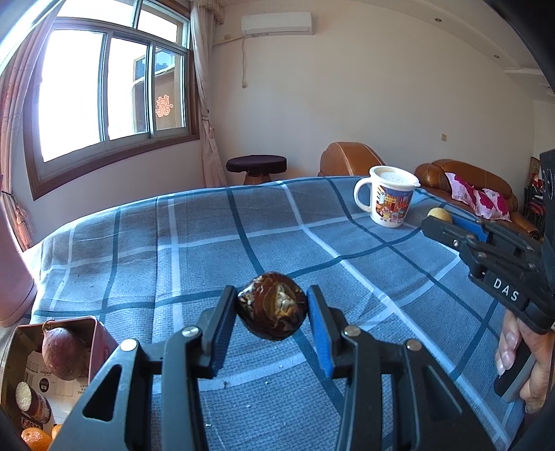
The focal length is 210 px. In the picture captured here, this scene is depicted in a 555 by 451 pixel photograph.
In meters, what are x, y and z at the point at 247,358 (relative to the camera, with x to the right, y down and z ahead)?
(-0.020, 0.101, 0.156)

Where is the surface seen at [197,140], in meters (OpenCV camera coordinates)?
(-0.801, -1.043, 2.021)

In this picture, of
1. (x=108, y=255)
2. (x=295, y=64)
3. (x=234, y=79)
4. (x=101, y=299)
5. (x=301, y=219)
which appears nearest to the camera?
(x=101, y=299)

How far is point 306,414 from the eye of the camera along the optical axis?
0.11 metres

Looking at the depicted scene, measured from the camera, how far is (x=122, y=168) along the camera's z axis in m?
1.10

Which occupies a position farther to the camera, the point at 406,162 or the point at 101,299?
the point at 406,162

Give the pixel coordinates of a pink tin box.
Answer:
(92,333)

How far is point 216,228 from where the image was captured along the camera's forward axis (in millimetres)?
326

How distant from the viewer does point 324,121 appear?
6.744ft

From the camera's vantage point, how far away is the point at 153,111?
133.0 cm

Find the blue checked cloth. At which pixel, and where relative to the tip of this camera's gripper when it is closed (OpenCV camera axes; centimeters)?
(194,243), offset (-11.4, -2.6, 17.2)

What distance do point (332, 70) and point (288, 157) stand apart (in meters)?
1.20

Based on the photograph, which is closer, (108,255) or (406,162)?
(108,255)

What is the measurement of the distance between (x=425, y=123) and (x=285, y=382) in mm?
2886

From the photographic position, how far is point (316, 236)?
0.33 metres

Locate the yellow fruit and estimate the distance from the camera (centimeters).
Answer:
[440, 214], 13.8 centimeters

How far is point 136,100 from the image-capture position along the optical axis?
3.794 ft

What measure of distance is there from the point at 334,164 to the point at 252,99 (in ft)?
4.46

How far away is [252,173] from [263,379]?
1.98 metres

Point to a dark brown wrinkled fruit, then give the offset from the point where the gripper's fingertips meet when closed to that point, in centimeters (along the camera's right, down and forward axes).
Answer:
(272,307), offset (0.1, 0.1, -2.7)

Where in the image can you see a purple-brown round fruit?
[64, 354]

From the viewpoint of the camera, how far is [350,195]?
16.20 inches
